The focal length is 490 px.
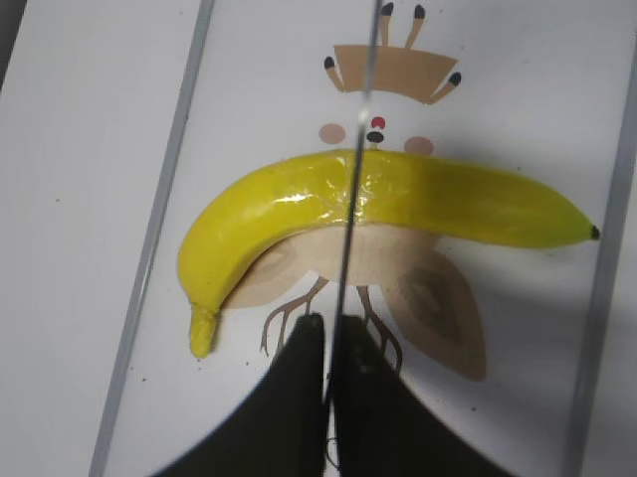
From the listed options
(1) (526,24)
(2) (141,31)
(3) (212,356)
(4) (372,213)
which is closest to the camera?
(4) (372,213)

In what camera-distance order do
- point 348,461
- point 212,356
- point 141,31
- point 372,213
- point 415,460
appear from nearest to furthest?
point 415,460
point 348,461
point 372,213
point 212,356
point 141,31

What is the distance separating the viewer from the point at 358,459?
0.230 feet

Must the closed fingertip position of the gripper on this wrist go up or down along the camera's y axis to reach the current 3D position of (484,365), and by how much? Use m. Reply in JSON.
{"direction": "down", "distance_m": 0.030}

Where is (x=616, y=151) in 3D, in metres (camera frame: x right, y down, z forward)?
(0.126, -0.031, 0.210)

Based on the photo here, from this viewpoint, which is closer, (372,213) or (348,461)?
(348,461)

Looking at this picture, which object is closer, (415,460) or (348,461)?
(415,460)

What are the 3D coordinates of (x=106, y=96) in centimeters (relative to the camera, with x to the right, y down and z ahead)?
(-11.8, -7.0, 27.0)

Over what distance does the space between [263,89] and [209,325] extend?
0.12 m

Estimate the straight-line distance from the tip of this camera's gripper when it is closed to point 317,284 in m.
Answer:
0.12

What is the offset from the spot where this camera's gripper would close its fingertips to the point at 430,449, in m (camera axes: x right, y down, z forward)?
(0.013, -0.002, -0.053)

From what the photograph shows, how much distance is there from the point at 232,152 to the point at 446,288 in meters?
0.12

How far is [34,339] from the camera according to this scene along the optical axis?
0.895 feet

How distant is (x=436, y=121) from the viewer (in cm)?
22.8

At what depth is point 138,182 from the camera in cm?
26.3

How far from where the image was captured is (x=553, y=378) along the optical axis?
0.693ft

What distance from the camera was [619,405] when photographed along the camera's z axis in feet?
0.68

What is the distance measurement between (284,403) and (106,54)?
0.25m

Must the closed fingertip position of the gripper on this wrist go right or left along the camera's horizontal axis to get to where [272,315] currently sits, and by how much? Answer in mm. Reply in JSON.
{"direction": "left", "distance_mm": 26}

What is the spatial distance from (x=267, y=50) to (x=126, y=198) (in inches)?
4.27

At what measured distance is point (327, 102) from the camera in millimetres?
240

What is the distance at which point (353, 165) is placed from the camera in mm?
215

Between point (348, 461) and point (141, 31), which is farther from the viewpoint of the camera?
point (141, 31)

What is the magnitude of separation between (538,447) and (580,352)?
0.147ft

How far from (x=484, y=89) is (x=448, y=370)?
12.8 cm

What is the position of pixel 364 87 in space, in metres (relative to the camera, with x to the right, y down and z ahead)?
(0.021, -0.066, 0.237)

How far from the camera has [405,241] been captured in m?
0.23
